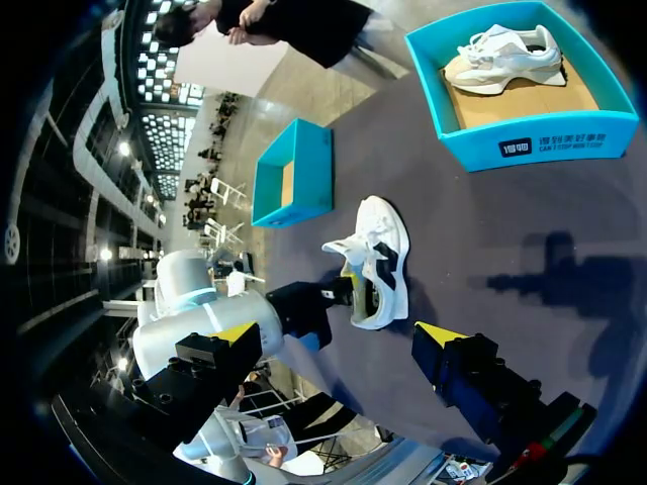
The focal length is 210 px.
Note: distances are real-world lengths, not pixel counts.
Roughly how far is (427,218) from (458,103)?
0.892ft

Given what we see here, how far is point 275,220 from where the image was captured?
757mm

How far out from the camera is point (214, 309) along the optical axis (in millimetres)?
210

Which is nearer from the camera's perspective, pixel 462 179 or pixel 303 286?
pixel 303 286

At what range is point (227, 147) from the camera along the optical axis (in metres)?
5.810

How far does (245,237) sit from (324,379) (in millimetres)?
3848

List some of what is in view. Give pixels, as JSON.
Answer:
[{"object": "bare cardboard floor", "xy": [288, 182]}]

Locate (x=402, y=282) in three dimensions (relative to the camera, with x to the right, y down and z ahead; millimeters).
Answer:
(137, 71, 431)

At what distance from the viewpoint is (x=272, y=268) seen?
992 millimetres

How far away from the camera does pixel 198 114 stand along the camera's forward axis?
194.03 inches

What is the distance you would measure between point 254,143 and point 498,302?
493.1 cm

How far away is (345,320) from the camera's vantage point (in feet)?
1.929

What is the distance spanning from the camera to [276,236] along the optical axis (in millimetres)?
960

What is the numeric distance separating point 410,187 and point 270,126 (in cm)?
392.4

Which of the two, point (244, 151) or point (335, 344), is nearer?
point (335, 344)

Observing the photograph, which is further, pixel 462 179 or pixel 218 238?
pixel 218 238

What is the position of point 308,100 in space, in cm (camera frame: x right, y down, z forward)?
(-39.9, -203.7, 239.5)

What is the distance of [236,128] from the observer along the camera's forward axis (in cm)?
558.1
